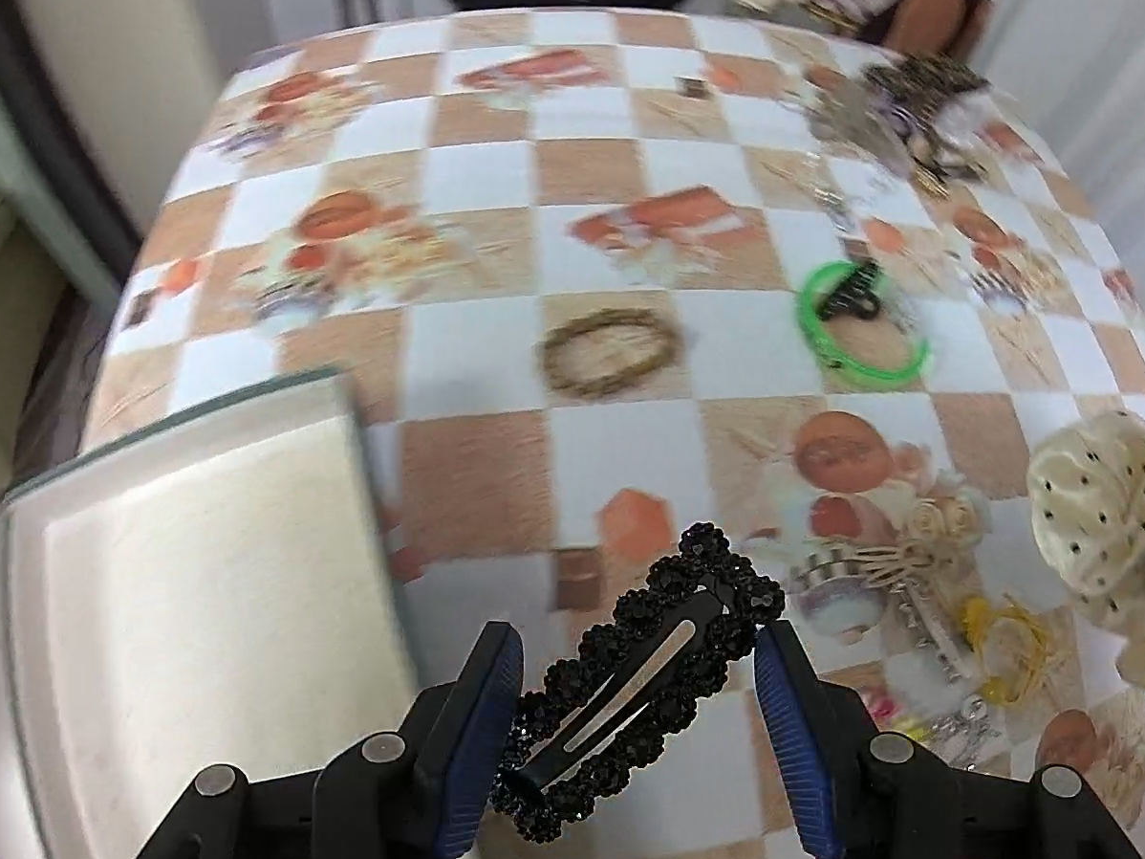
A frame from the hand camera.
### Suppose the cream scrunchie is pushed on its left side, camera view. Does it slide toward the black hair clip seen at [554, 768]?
no

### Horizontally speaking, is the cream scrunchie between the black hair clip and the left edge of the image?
no

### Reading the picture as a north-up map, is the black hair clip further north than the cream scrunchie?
no

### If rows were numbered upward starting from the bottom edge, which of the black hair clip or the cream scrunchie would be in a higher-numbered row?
the cream scrunchie

